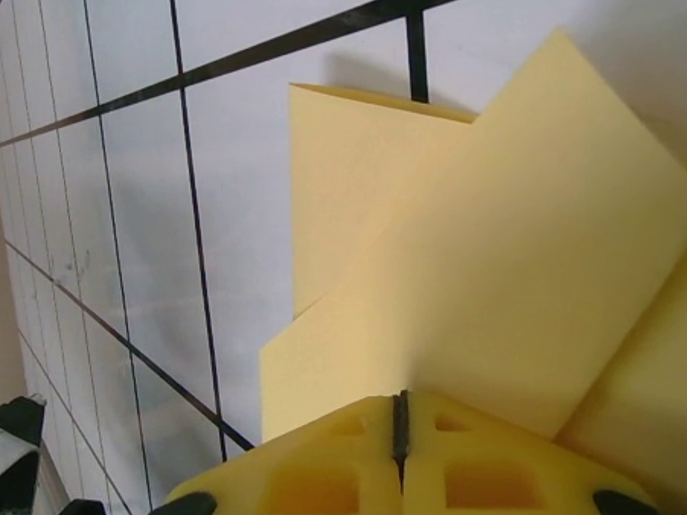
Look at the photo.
gripper translation to the yellow paper at (520,261) (cm; count right and down and forward as positive): (+1.4, -3.4, -0.5)
